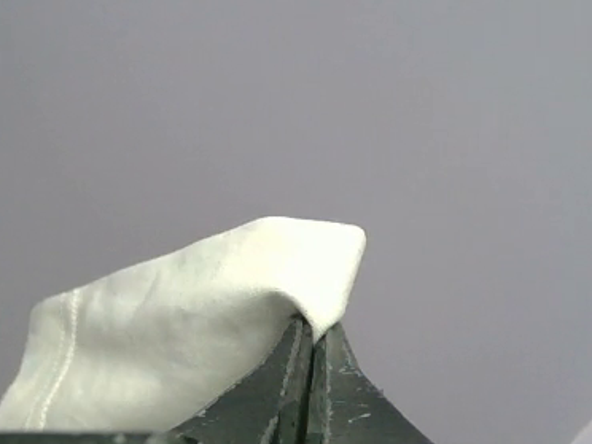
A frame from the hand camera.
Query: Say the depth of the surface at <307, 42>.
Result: 499mm
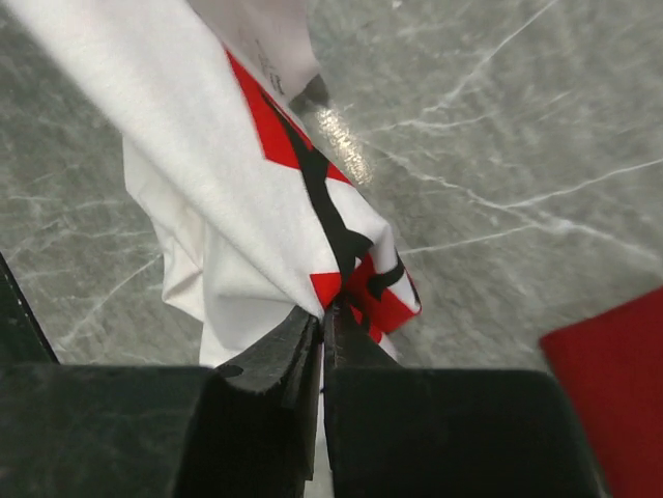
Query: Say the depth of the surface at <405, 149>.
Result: 340mm
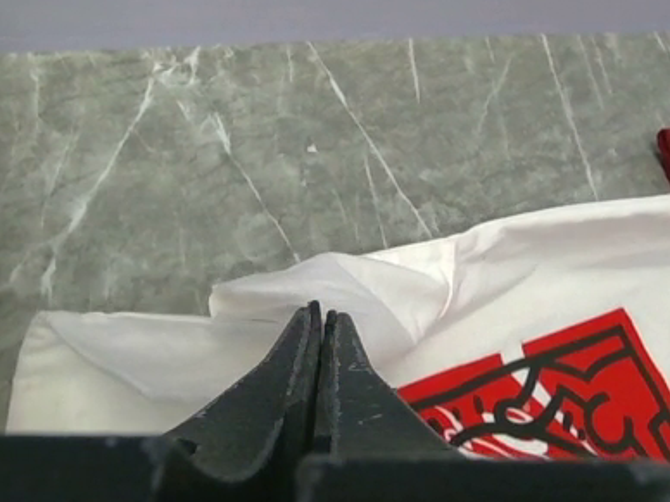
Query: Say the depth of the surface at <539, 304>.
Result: 459mm
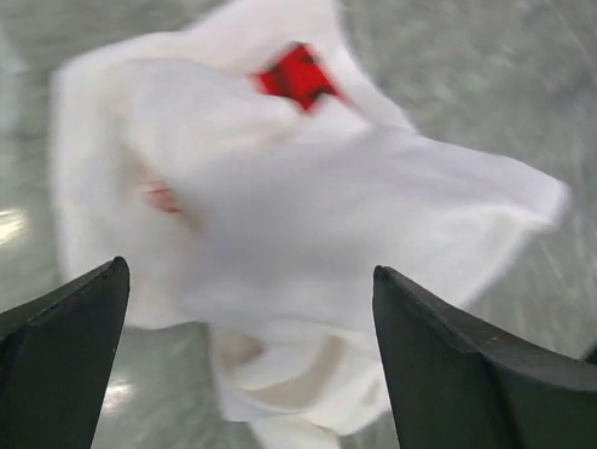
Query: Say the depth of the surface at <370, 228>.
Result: 216mm
